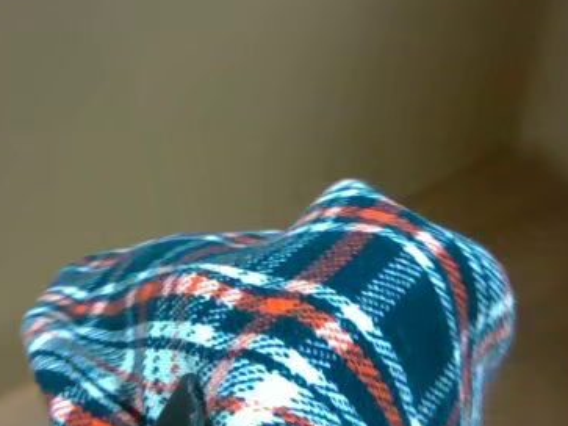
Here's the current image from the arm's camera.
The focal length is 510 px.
Depth reading at pixel [99, 54] in inches? 16.1 in.
Depth reading at pixel [63, 69] in inches? 16.0 in.
Depth reading at pixel [318, 141] in inches? 22.9 in.
Depth reading at pixel [462, 126] in inches? 26.3 in.
Depth reading at pixel [468, 38] in inches? 22.6 in.
